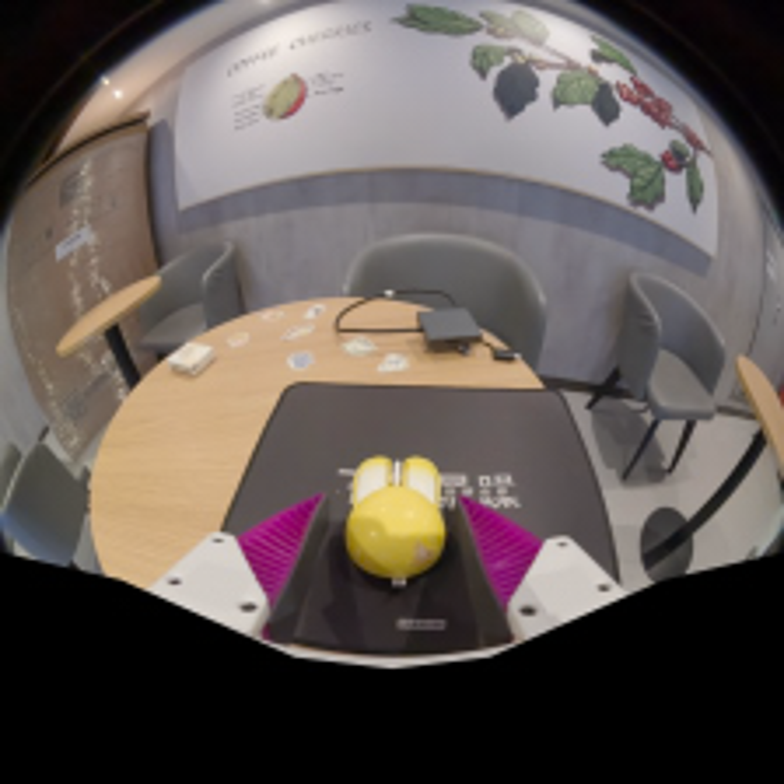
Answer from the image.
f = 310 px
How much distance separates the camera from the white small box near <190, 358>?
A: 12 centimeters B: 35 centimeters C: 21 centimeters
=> B: 35 centimeters
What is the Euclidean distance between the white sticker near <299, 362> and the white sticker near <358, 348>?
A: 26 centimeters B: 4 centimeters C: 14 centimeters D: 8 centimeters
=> D: 8 centimeters
